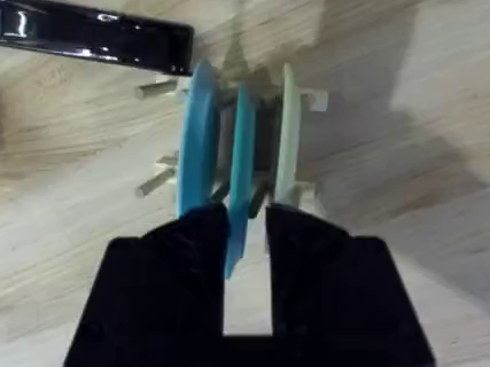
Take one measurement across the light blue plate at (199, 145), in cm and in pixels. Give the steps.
Physical size ≈ 1.9 cm
Edges: (181, 137), (217, 141)
Size in the image = √((217 - 181)² + (141 - 137)²) = 36 px
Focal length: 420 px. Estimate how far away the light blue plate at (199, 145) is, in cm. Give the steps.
Depth = focal length × physical size / size in the image = 420 × 1.9 / 36 = 22.2 cm
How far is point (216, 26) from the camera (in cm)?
30.7
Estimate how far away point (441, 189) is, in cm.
30.4
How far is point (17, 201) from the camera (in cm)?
38.5
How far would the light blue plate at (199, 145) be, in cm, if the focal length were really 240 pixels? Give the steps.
Depth = focal length × physical size / size in the image = 240 × 1.9 / 36 = 12.7 cm
